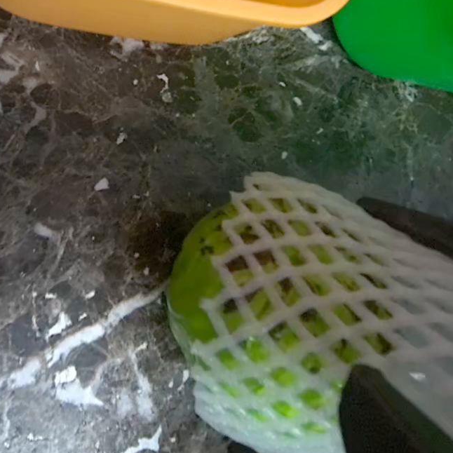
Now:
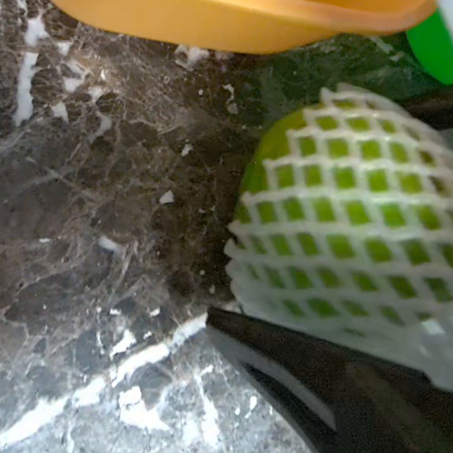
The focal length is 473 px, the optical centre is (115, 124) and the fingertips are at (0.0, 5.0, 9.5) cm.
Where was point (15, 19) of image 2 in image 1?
out of view
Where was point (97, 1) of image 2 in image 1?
out of view
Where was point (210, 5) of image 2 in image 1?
[138, 1]
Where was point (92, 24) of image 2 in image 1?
[26, 17]
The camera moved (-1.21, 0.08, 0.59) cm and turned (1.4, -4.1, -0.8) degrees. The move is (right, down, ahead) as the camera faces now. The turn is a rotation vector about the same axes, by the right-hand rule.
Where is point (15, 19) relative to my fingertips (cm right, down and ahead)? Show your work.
In image 1: out of view, so can't triangulate
Depth ≈ 17.3 cm
Right of the camera ≈ -3.7 cm
Down from the camera ≈ -3.6 cm
From the fingertips = (right, down, depth) - fingertips = (-3.7, -3.6, 17.3) - (0.0, 5.0, 9.5) = (-3.7, -8.6, 7.8) cm
Would closing now pinch that exact spot? no
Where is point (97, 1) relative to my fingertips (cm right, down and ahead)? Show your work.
In image 1: out of view, so can't triangulate
Depth ≈ 15.0 cm
Right of the camera ≈ -0.6 cm
Down from the camera ≈ -3.7 cm
From the fingertips = (right, down, depth) - fingertips = (-0.6, -3.7, 15.0) - (0.0, 5.0, 9.5) = (-0.6, -8.7, 5.5) cm
Would closing now pinch that exact spot? no
